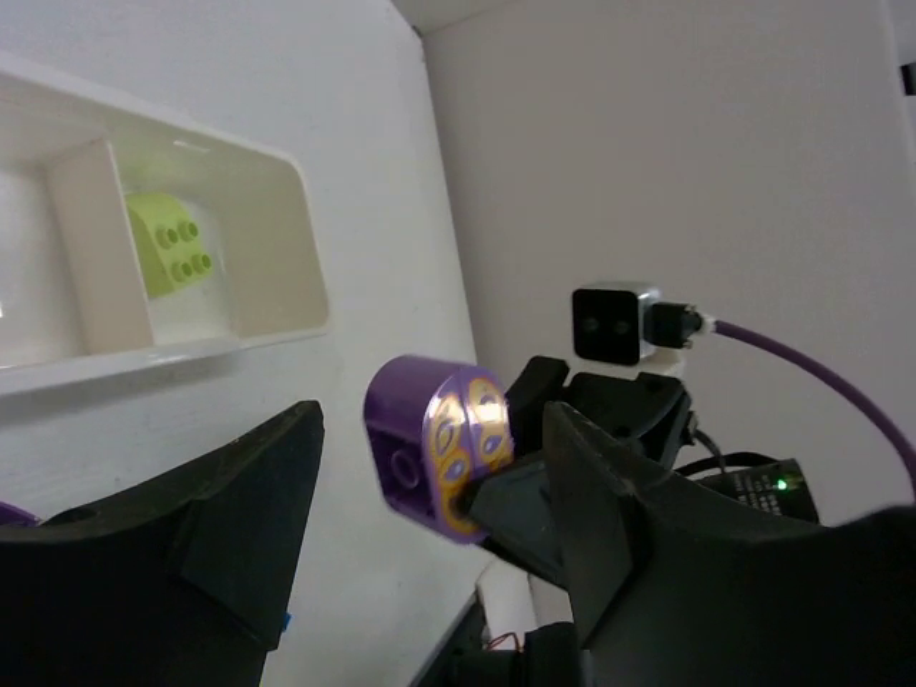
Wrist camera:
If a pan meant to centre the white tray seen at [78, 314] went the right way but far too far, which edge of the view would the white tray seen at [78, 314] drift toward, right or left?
right
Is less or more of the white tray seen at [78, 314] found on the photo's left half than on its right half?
more
